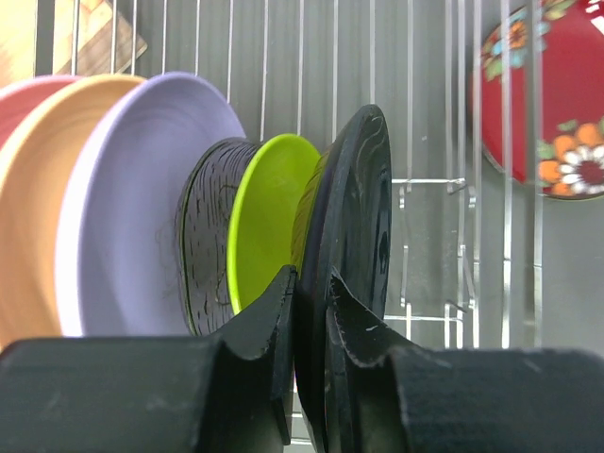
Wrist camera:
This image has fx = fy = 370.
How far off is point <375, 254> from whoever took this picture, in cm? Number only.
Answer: 19.7
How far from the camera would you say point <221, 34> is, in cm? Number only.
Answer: 33.9
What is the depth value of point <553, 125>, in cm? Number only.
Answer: 29.3
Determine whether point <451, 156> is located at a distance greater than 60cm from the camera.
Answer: No
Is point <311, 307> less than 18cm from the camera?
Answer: Yes
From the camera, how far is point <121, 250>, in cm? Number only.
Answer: 15.9
